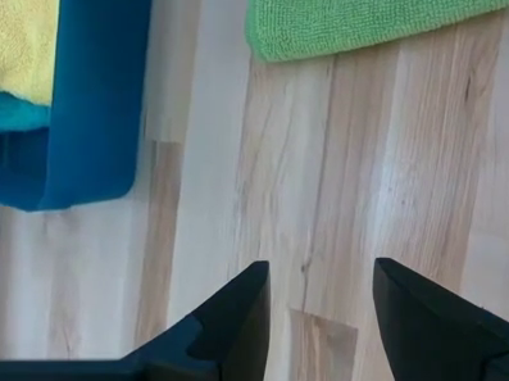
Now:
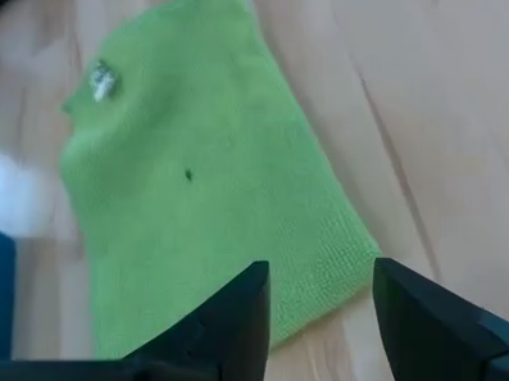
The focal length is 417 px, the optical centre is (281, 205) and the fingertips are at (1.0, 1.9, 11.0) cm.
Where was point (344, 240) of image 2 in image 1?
out of view
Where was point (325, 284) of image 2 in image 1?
out of view
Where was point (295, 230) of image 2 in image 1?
out of view
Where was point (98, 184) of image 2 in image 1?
out of view
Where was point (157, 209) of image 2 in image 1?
out of view
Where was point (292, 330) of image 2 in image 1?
[452, 19]
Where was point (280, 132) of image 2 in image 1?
out of view
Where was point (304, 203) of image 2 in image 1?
out of view
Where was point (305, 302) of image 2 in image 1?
out of view
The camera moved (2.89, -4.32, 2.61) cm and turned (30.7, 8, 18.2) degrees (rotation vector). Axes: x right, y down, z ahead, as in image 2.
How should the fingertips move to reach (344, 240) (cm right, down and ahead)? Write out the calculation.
In image 1: out of view, so can't triangulate
Estimated depth ≈ 18.1 cm
Right of the camera = (x - centre x) · depth / focal length = (344 - 281) · 18.1 / 417 = 2.7 cm
Down from the camera = (y - centre y) · depth / focal length = (240 - 205) · 18.1 / 417 = 1.5 cm
Offset = (right, down, depth) - fingertips = (2.7, 1.5, 18.1) - (1.0, 1.9, 11.0) = (1.7, -0.4, 7.1) cm
Between the fingers? no
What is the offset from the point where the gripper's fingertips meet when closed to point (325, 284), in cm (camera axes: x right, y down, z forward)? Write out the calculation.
In image 1: out of view, so can't triangulate
Estimated depth ≈ 17.5 cm
Right of the camera = (x - centre x) · depth / focal length = (325 - 281) · 17.5 / 417 = 1.8 cm
Down from the camera = (y - centre y) · depth / focal length = (284 - 205) · 17.5 / 417 = 3.3 cm
Offset = (right, down, depth) - fingertips = (1.8, 3.3, 17.5) - (1.0, 1.9, 11.0) = (0.8, 1.4, 6.5) cm
Between the fingers? no
